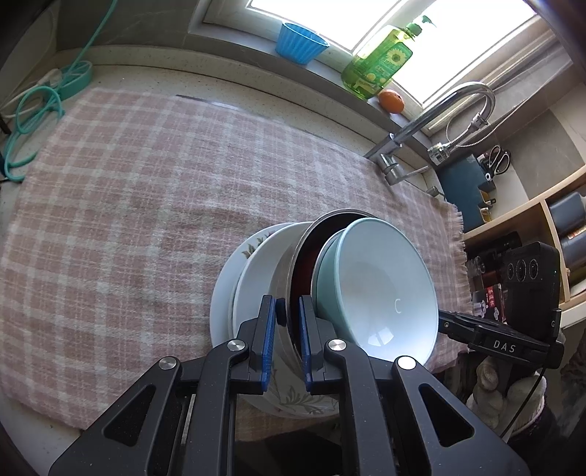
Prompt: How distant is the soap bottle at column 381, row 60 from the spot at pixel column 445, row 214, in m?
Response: about 0.459 meters

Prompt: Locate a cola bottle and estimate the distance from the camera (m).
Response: not visible

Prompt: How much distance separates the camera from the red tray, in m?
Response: not in view

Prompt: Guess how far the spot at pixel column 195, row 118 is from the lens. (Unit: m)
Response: about 0.256 meters

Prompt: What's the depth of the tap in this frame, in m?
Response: about 0.320 meters

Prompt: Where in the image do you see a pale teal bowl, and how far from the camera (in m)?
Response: column 381, row 289, 0.156 meters

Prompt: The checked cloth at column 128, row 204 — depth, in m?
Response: about 0.181 meters

